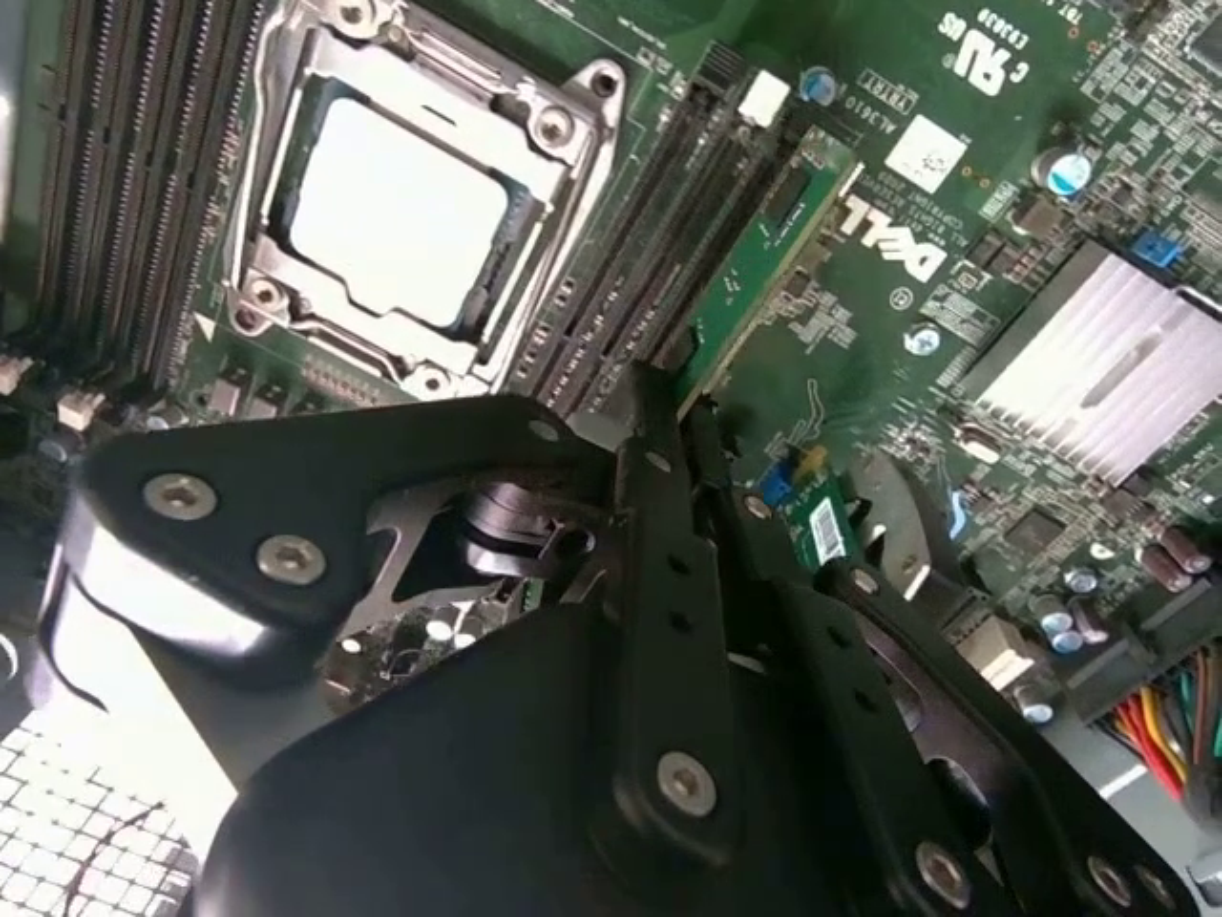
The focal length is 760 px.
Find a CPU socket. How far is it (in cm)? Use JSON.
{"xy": [422, 176], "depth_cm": 16.8}
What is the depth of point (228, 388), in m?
0.202
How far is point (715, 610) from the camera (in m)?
0.090
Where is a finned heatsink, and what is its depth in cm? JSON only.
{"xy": [1110, 363], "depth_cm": 16.5}
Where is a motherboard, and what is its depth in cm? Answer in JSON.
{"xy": [909, 230], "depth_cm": 16.9}
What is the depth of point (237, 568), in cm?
7.0
